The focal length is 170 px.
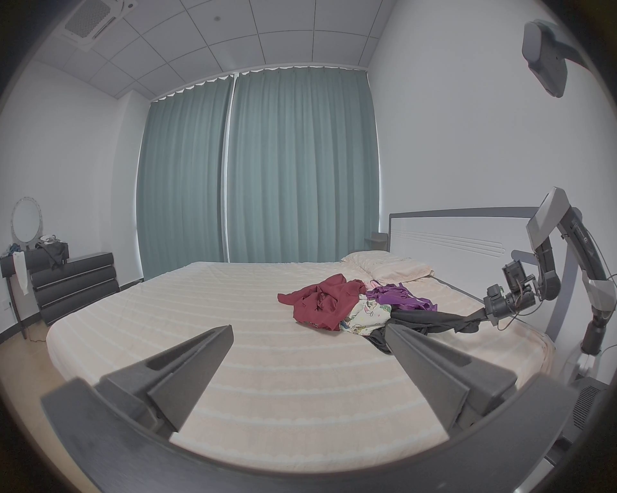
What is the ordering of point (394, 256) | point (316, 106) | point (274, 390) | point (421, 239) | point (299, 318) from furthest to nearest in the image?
point (316, 106) > point (394, 256) > point (421, 239) > point (299, 318) > point (274, 390)

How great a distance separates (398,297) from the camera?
576mm

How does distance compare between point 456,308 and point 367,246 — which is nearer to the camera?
point 456,308

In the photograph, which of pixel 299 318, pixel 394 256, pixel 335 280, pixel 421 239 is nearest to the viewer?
pixel 299 318

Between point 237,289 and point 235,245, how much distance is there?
1060 mm

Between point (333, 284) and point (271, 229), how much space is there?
126.4 cm

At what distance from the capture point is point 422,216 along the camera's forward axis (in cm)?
101.7

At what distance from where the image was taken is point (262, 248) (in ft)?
6.11

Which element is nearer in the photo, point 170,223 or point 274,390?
point 274,390

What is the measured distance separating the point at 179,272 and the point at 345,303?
1.40 metres

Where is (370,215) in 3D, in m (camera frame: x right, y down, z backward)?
(0.732, -0.355, -1.865)

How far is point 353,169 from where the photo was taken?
1768mm

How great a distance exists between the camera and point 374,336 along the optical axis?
0.47 metres

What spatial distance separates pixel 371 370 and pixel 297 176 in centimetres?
179.8

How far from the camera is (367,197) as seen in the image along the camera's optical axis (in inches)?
72.06

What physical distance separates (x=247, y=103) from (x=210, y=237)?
1.74m

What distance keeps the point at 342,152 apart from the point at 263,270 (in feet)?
5.02

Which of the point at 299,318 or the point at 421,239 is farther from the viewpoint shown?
the point at 421,239

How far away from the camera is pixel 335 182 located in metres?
1.78

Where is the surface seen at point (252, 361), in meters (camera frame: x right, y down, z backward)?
(-0.152, 0.322, -0.392)

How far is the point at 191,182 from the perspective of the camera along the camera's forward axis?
5.678 ft

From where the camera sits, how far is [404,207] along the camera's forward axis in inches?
50.85

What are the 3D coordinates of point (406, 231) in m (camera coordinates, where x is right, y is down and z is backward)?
(0.805, -0.121, -1.234)
